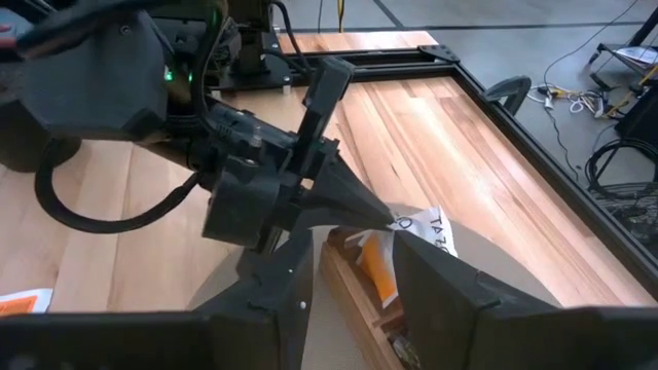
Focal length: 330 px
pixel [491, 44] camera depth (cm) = 264.0
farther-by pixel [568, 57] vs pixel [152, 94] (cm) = 245.3
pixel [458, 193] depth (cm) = 41.6
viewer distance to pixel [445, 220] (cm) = 27.5
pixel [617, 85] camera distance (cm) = 231.6
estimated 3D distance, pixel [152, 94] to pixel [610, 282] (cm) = 45.6
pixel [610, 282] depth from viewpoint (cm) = 35.3
